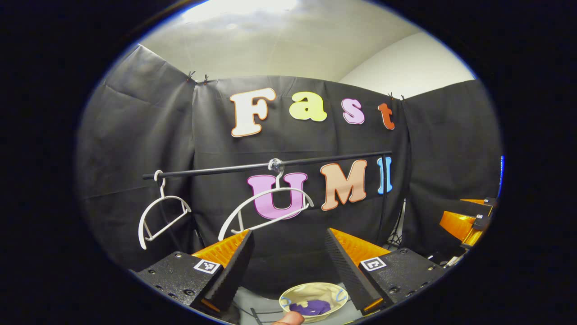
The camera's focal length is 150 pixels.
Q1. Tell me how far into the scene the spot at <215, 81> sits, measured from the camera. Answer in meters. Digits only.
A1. 0.730

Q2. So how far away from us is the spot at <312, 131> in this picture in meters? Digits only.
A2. 0.761

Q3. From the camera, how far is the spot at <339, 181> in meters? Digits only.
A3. 0.732

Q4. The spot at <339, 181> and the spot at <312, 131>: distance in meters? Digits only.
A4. 0.340

